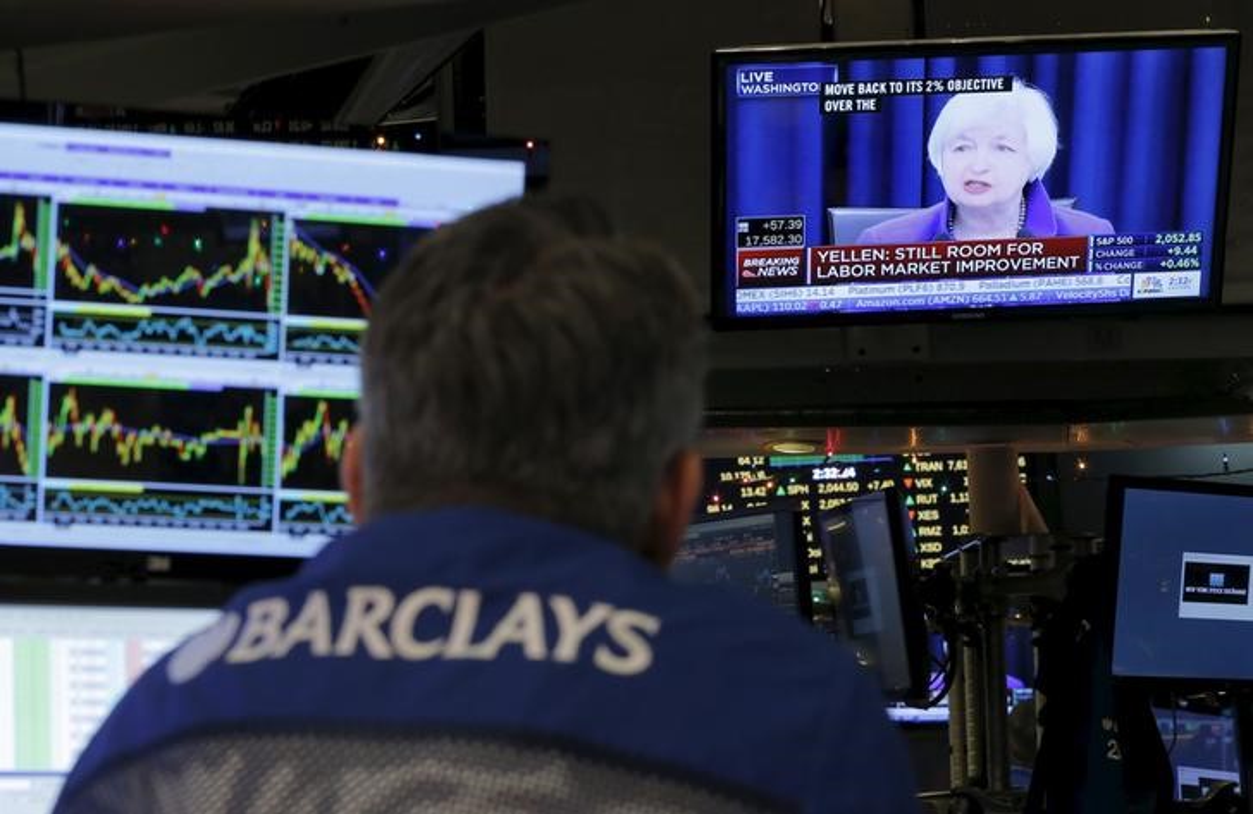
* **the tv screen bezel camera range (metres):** 3.9
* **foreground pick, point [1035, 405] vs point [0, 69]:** point [0, 69]
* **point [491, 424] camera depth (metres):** 1.9
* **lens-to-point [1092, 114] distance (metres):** 3.9
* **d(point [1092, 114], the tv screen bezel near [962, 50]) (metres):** 0.2
